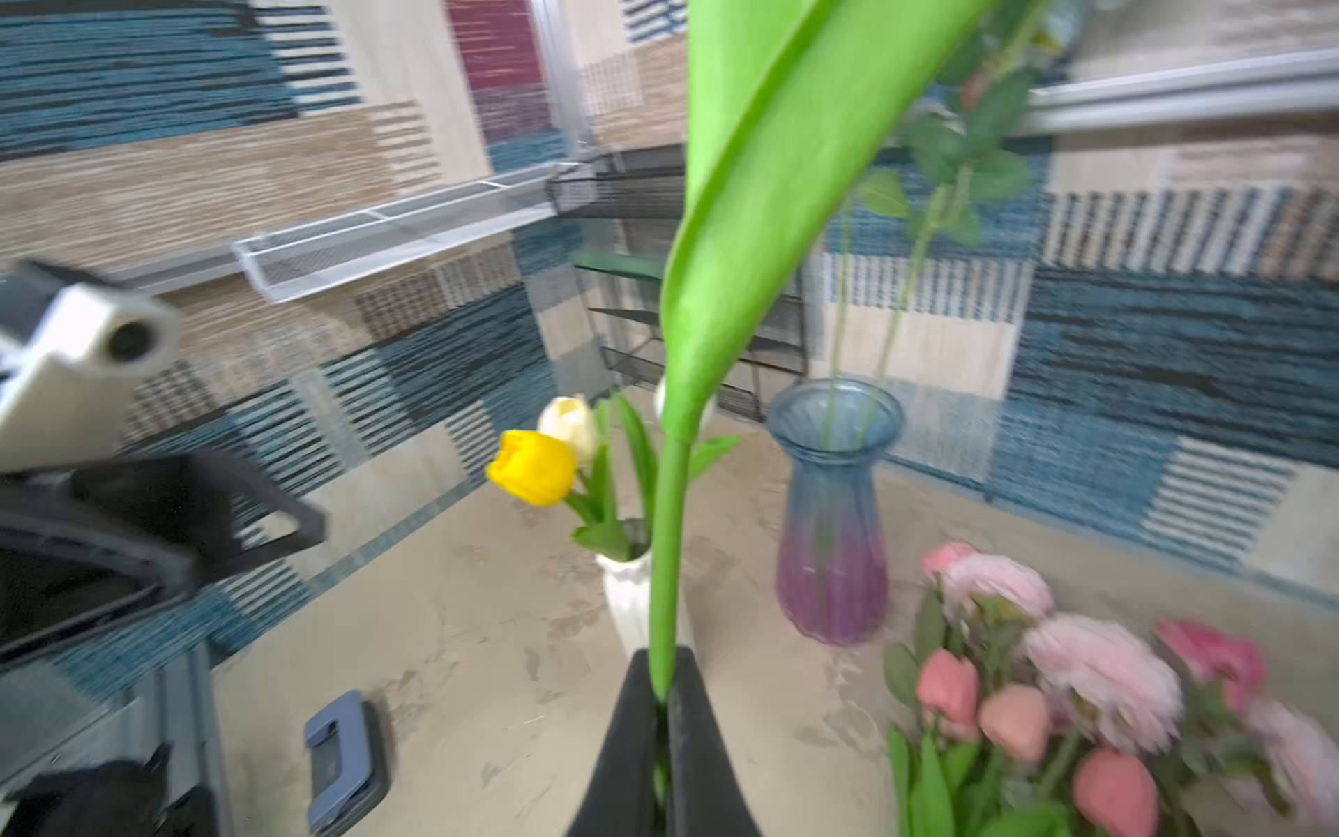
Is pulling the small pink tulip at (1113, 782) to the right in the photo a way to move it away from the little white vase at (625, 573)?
yes
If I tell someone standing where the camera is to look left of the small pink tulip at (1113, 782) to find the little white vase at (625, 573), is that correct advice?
yes
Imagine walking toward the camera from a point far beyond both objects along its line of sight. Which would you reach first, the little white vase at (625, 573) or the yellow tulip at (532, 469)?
the little white vase
